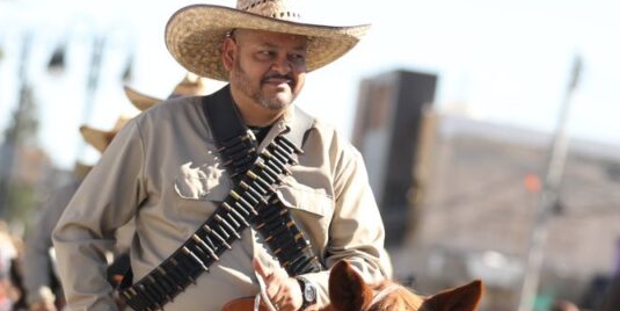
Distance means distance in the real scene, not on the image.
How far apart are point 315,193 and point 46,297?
490 centimetres

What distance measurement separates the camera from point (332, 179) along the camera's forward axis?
7.59m

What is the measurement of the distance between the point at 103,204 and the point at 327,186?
868mm

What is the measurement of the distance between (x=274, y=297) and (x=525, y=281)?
42774mm

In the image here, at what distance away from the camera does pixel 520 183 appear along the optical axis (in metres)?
75.0

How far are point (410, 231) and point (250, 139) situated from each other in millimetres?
67625

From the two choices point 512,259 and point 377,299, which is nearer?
point 377,299

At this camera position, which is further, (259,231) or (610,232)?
(610,232)

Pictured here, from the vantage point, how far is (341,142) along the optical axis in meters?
7.74

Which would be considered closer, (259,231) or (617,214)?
(259,231)

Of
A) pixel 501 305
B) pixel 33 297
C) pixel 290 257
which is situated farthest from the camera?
pixel 501 305

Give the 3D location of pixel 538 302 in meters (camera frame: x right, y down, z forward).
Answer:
(5.20, 3.34, 44.20)

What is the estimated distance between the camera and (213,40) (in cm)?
803

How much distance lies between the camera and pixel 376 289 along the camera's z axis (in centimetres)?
644

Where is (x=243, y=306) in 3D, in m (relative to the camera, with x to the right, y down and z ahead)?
(-0.25, 0.57, 7.38)

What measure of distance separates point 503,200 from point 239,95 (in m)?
67.7

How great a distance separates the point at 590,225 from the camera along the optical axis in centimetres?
7325

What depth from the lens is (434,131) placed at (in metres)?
75.1

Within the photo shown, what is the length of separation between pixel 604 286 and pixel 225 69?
18542mm

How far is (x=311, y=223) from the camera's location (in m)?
7.53

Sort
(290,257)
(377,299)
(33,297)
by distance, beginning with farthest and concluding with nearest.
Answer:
1. (33,297)
2. (290,257)
3. (377,299)

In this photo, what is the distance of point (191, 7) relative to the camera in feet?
25.3

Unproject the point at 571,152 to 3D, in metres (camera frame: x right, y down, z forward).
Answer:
(9.88, -0.11, 73.28)
